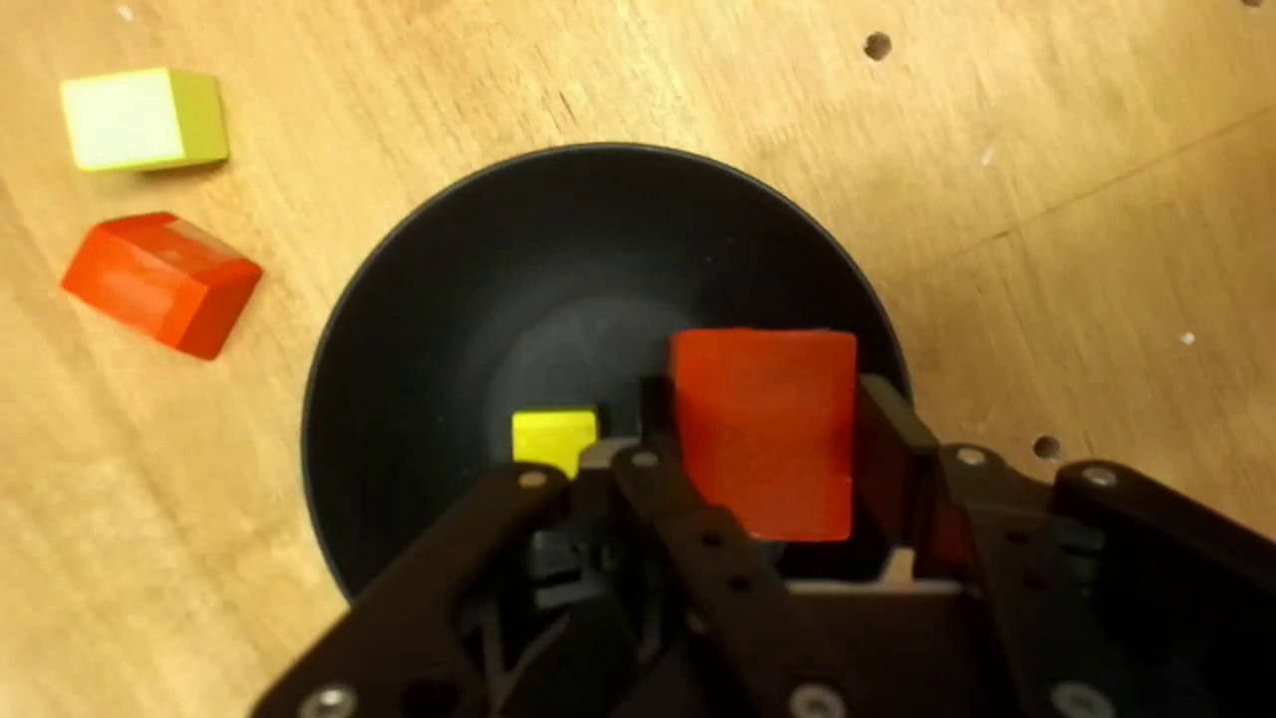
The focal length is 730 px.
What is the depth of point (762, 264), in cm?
23.1
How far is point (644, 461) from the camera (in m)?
0.125
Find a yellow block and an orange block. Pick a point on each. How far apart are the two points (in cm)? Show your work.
Yellow block: pixel (144, 116), depth ~ 22.8 cm
Orange block: pixel (157, 272), depth ~ 23.0 cm
Offset across the image ~ 4.9 cm
Depth offset = 23.0 - 22.8 = 0.2 cm
Straight-line distance = sqrt(offset across the image**2 + depth offset**2) = sqrt(4.9**2 + 0.2**2) = 4.9 cm
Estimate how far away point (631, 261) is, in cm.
25.0
